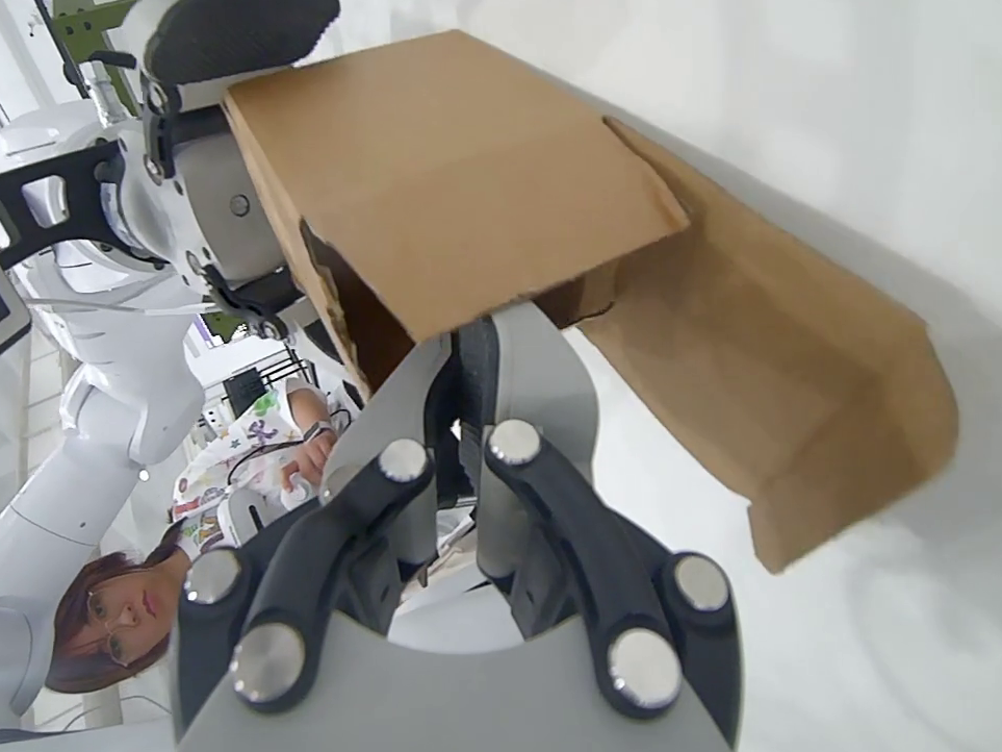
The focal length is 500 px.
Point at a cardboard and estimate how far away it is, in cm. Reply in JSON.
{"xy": [430, 182], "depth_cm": 11.7}
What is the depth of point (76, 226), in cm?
21.1
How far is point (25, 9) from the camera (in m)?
4.204
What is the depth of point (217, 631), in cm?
6.1
